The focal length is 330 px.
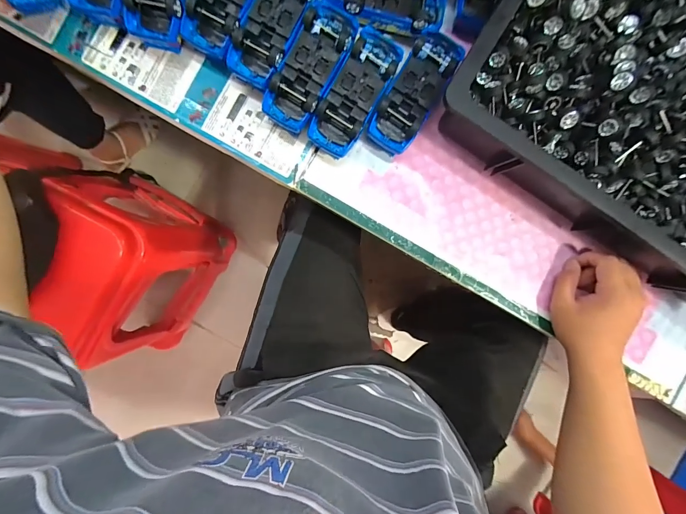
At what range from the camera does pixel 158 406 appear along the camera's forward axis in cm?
101.0

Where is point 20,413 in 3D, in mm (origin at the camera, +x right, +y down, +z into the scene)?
(-202, 98, 209)

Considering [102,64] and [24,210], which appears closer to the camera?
[102,64]

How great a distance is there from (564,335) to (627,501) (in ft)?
0.534

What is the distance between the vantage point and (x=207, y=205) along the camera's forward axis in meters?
1.102

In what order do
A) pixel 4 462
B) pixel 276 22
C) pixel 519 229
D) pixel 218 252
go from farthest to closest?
pixel 218 252
pixel 519 229
pixel 276 22
pixel 4 462

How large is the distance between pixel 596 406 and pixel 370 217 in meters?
0.319

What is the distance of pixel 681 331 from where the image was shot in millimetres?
433

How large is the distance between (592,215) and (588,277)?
0.073 meters

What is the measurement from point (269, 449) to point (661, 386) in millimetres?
505

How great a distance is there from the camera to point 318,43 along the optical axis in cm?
35.4

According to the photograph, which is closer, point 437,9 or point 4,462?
point 4,462

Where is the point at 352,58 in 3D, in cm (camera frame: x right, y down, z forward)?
(1.0, -21.2, 35.7)

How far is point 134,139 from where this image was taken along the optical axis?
1060 mm

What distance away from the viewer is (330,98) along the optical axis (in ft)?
1.170

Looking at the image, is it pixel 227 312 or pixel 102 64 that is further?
pixel 227 312

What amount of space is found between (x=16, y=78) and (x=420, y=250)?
87.7 centimetres

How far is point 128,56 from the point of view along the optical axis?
0.372m

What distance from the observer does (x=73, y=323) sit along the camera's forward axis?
52.9cm

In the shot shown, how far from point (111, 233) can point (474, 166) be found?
0.580 meters

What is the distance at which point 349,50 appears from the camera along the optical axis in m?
0.356

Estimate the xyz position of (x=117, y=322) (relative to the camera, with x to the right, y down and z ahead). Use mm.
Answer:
(-428, 125, 632)

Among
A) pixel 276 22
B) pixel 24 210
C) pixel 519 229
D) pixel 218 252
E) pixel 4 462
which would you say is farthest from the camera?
pixel 218 252
